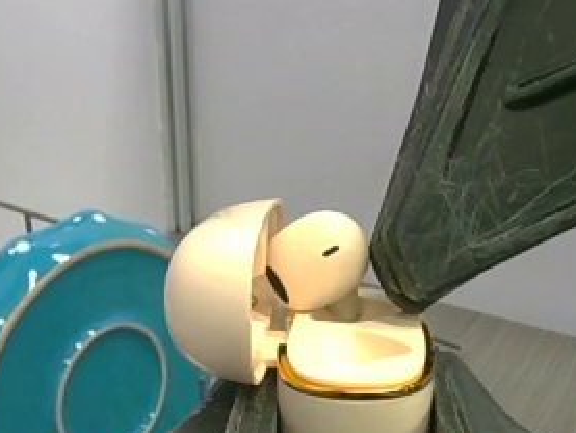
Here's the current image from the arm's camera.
Q: I'm trying to figure out if the spot at pixel (269, 263) or the spot at pixel (73, 140) is closer to the camera. Which?
A) the spot at pixel (73, 140) B) the spot at pixel (269, 263)
A: B
Q: Give me the depth of the spot at pixel (44, 238).
A) 63.9 cm B) 43.0 cm
A: B
Q: How far off is the spot at pixel (315, 200) from whoever took this picture?
A) 96.8 cm B) 361.3 cm C) 187.0 cm
A: A
Q: In this image, which is closer: the spot at pixel (491, 78) or the spot at pixel (152, 184)?
A) the spot at pixel (152, 184) B) the spot at pixel (491, 78)
A: B
Q: So how far away from us is the spot at pixel (419, 150) in this picture?
A) 13.0 cm B) 7.2 cm
A: A
Q: Measure the straight-line distance from the spot at pixel (491, 78) to the spot at pixel (73, 140).
A) 149.6 cm B) 82.8 cm
A: B
